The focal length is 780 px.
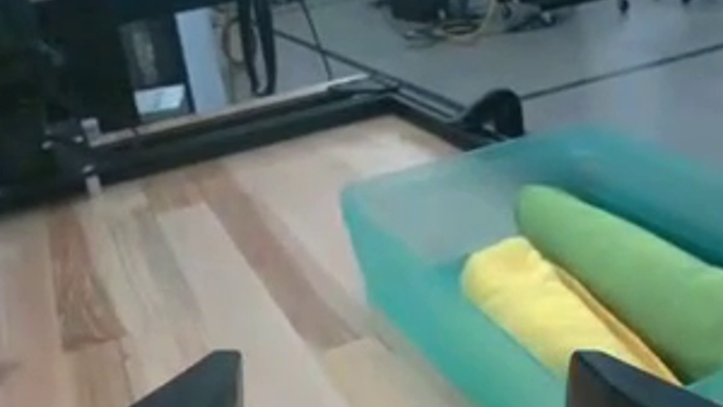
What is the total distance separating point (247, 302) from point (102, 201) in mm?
259

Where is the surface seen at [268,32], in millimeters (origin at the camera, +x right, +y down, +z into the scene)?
(-179, -325, 1504)

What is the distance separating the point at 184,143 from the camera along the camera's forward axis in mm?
765

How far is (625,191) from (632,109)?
298.8 centimetres

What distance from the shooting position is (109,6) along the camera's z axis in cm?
58.6

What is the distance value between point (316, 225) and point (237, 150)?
0.22m

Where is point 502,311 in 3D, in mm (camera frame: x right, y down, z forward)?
(70, 55, 392)

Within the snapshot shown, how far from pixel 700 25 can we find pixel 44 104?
4313 mm

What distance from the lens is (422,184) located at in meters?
0.50

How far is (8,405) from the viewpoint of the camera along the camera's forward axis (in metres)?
0.41

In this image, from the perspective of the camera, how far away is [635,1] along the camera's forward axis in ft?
16.52

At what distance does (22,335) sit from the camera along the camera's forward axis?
1.582ft

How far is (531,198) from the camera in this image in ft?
1.60

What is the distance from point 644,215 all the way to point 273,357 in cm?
24.5

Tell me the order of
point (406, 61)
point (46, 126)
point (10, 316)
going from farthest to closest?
point (406, 61) → point (46, 126) → point (10, 316)

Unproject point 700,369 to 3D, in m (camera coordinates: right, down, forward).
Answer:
(0.153, 0.076, 0.356)

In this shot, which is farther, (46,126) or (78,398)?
(46,126)

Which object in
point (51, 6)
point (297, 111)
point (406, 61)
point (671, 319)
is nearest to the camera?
point (671, 319)

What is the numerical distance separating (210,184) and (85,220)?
113mm

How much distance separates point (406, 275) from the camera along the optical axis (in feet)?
1.34

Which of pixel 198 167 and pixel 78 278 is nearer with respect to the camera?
pixel 78 278

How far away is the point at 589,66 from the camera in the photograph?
12.768 feet
